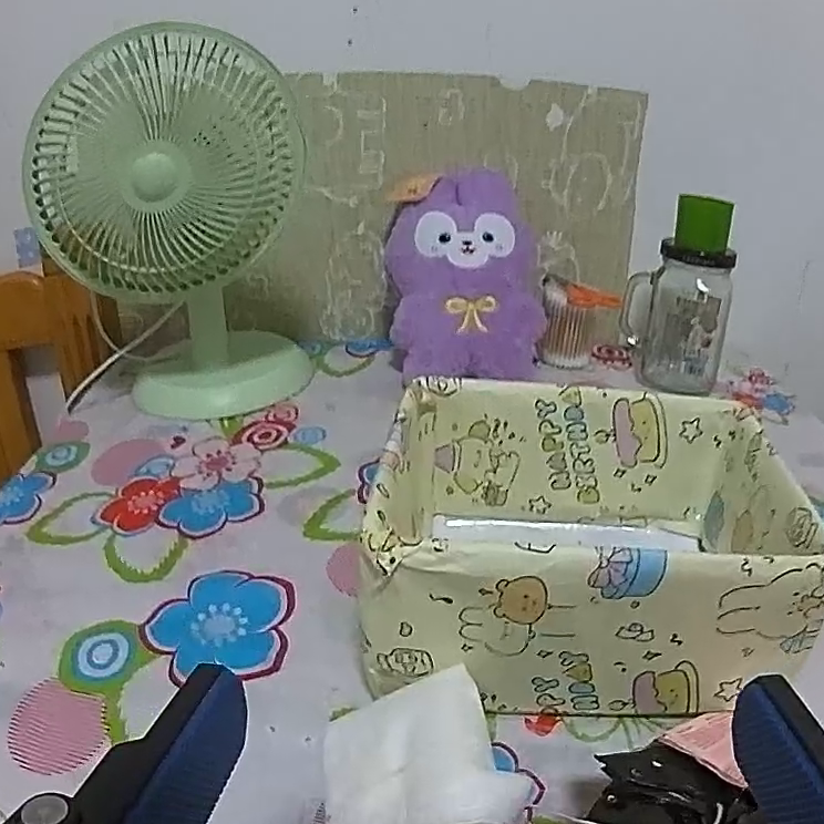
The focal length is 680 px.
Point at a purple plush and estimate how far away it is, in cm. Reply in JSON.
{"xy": [463, 260], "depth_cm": 57.7}
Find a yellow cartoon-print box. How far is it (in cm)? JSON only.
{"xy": [555, 625], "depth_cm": 26.2}
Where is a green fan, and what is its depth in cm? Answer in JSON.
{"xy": [167, 150], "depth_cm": 38.5}
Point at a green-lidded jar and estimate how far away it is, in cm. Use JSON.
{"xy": [672, 315], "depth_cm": 59.6}
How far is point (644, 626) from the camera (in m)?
0.263
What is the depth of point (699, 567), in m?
0.247
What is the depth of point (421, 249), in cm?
58.4
